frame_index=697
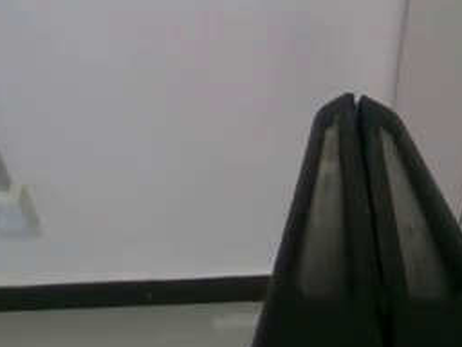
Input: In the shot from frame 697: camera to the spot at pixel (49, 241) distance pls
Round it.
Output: 37 inches
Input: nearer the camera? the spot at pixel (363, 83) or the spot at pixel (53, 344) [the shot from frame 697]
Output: the spot at pixel (363, 83)
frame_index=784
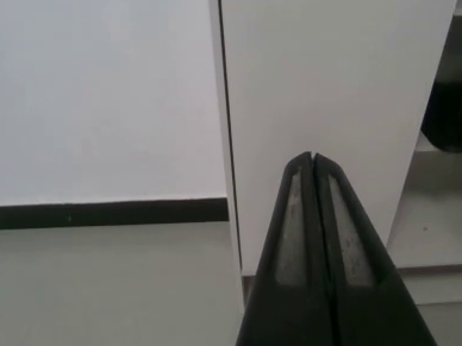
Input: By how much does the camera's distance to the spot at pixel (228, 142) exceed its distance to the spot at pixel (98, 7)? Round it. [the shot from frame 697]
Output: 5 inches
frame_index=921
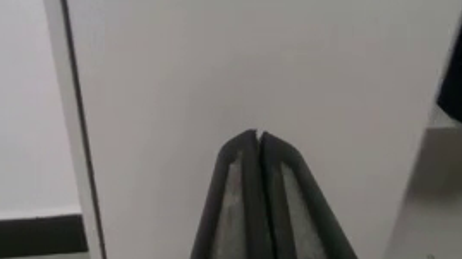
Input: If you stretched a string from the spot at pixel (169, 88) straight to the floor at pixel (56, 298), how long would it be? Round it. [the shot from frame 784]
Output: 18 inches
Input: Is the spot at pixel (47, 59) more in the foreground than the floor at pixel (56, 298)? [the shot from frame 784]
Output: yes
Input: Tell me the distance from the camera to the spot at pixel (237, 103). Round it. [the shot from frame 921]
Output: 14 inches
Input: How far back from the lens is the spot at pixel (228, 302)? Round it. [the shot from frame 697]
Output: 41 inches
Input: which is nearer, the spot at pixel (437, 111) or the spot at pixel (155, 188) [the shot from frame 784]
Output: the spot at pixel (437, 111)
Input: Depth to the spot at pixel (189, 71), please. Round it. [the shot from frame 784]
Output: 27 inches
